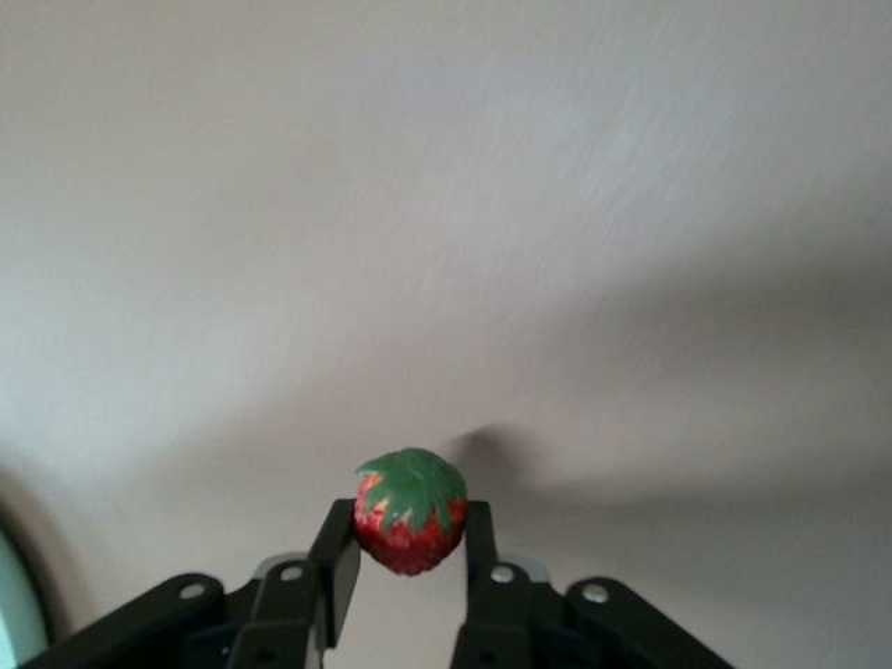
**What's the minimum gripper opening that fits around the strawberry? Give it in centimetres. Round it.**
About 3 cm across.

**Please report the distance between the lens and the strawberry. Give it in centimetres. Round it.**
Roughly 14 cm.

